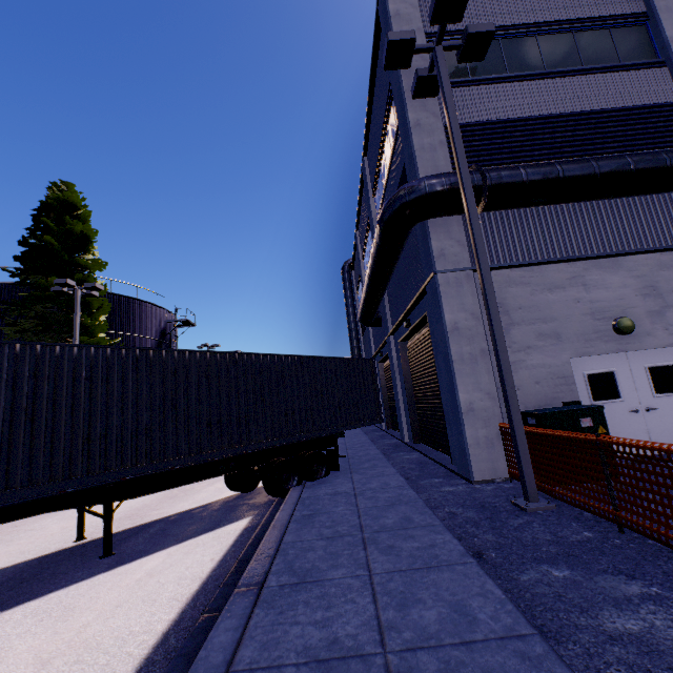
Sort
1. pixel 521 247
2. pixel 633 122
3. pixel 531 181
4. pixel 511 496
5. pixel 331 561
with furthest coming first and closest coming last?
pixel 633 122, pixel 521 247, pixel 531 181, pixel 511 496, pixel 331 561

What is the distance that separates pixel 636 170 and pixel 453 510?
8573mm

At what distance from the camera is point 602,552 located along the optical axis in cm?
408

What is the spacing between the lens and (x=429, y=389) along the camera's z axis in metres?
12.2

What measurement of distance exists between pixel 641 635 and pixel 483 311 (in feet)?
22.0

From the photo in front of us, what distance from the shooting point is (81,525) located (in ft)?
22.2

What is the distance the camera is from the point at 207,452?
286 inches

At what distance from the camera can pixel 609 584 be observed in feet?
11.3

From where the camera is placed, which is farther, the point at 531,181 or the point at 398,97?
the point at 398,97

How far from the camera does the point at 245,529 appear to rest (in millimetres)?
6707

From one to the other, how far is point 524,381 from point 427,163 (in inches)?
246

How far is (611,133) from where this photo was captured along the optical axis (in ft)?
31.4

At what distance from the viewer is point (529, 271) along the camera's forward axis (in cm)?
877

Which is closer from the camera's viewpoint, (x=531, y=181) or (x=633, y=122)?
(x=531, y=181)

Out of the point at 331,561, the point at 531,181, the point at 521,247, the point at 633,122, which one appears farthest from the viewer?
the point at 633,122

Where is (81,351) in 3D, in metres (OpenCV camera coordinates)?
(-4.53, 0.27, 5.98)

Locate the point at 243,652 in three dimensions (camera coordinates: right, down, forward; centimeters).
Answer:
(-79, 268, 286)

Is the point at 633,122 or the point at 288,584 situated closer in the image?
the point at 288,584

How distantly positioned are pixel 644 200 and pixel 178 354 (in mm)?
12625

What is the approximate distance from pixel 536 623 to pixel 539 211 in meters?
9.28

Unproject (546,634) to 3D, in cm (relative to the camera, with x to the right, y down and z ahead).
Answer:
(179, 254, 287)

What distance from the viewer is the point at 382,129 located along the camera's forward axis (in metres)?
13.8

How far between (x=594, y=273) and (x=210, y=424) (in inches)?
403
